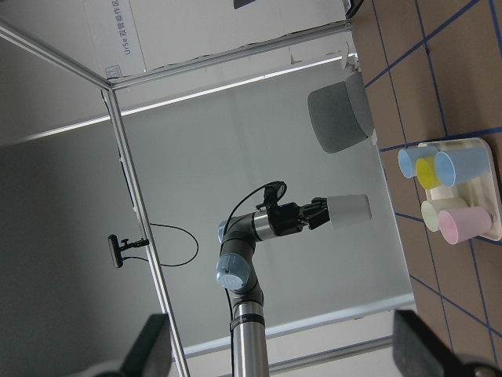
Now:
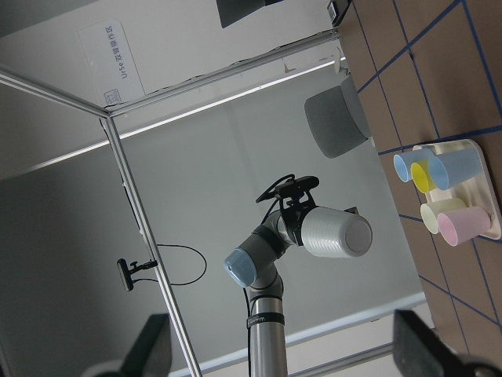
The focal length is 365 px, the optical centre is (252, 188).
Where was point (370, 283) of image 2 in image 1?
[357, 282]
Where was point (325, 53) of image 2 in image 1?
[333, 48]
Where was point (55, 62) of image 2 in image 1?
[57, 32]
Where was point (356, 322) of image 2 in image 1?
[340, 318]
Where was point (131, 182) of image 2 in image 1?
[128, 159]
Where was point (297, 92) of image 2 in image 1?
[301, 84]
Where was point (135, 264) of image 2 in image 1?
[126, 241]
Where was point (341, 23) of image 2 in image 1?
[355, 14]
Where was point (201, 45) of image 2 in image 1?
[209, 28]
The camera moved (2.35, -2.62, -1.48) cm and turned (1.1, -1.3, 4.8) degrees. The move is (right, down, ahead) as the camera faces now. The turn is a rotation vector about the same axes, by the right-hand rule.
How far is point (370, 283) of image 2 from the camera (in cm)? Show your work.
Same point in image 1: (357, 282)
Lens distortion: small
Without the rotation = (357, 282) rotated by (-1.1, 1.3, -4.8) degrees = (374, 281)
Shift in x = 374 − 370 = 4 px, too small to triangulate
Estimated depth ≈ 251.8 cm
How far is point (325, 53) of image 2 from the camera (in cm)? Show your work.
Same point in image 1: (333, 48)
Lens distortion: small
Without the rotation = (333, 48) rotated by (-1.1, 1.3, -4.8) degrees = (329, 49)
Shift in x = 329 − 325 = 4 px, too small to triangulate
Estimated depth ≈ 248.2 cm
